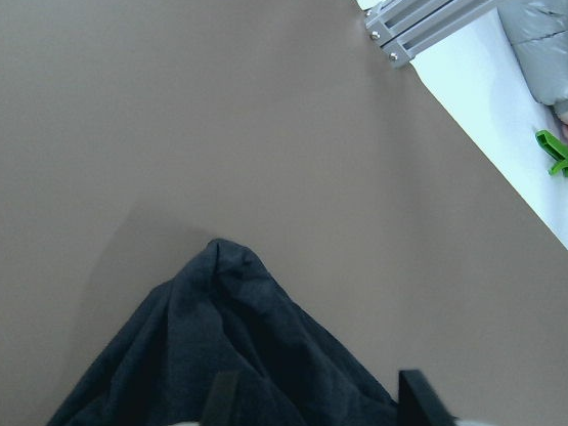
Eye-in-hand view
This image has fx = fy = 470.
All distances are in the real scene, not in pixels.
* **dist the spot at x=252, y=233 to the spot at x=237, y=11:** 19.5 centimeters
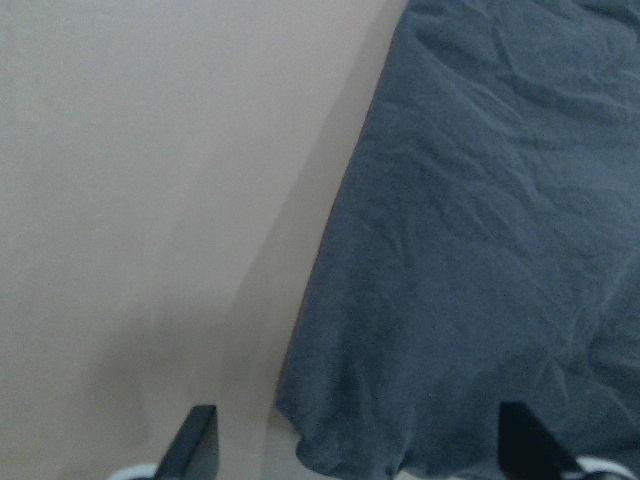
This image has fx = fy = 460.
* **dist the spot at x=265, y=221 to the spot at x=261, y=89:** 5.1 centimeters
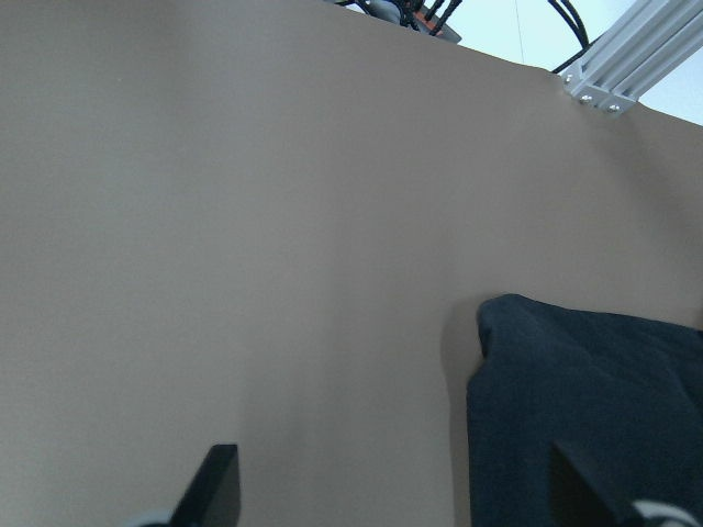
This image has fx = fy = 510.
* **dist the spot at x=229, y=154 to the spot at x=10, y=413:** 19.5 centimeters
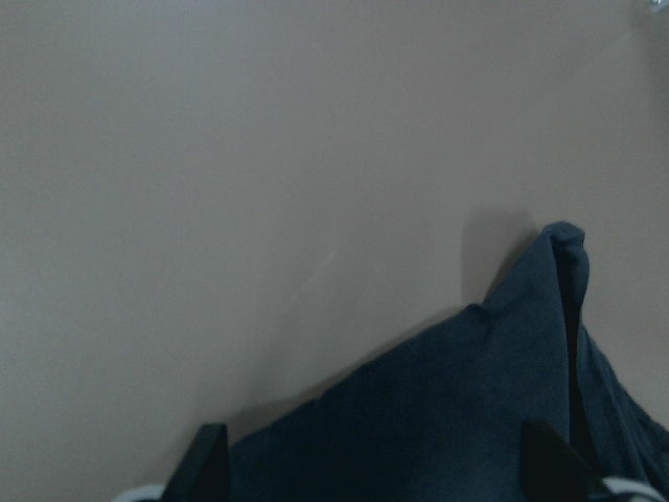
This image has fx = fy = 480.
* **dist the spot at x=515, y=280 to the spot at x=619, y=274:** 14.6 centimeters
